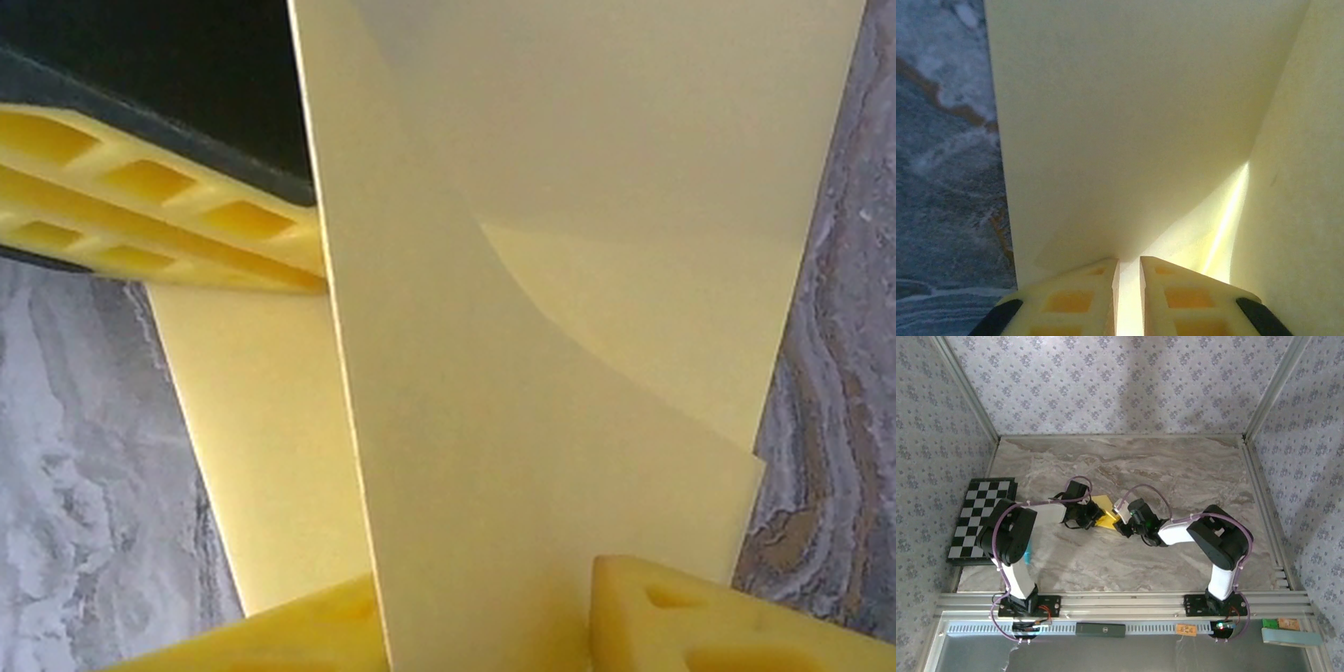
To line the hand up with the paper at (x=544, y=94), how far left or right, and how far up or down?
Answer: 0.005 meters to the right, then 0.047 meters up
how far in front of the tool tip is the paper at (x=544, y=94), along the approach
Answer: 0.044 meters
